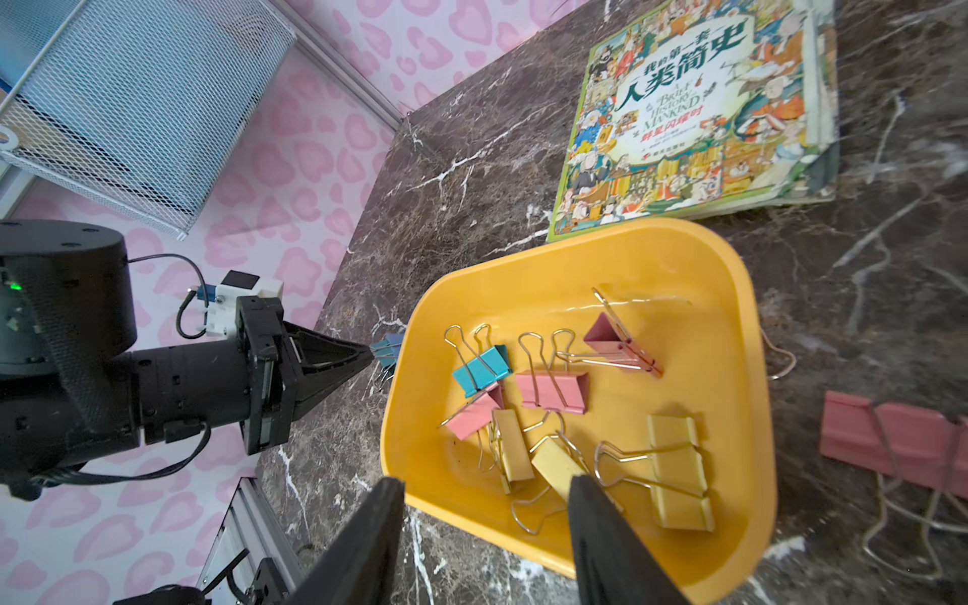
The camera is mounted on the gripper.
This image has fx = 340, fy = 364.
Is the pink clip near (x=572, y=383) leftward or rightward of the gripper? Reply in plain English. Relative to the end effector, the pink clip near (x=572, y=383) falls on the right.
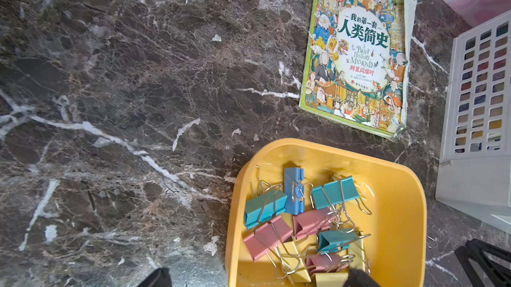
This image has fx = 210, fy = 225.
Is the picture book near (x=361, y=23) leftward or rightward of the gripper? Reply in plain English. Relative to the end effector, the picture book near (x=361, y=23) falls on the right.
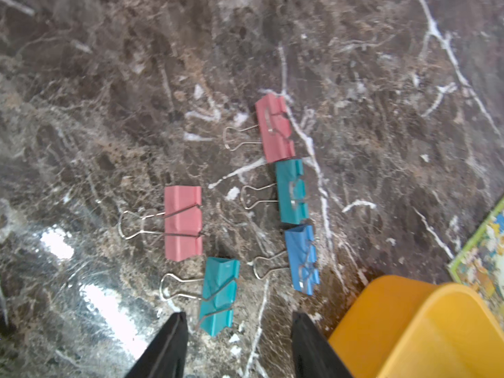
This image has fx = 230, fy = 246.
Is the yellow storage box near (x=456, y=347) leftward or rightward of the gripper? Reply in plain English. Relative to the end effector, the yellow storage box near (x=456, y=347) falls on the right.
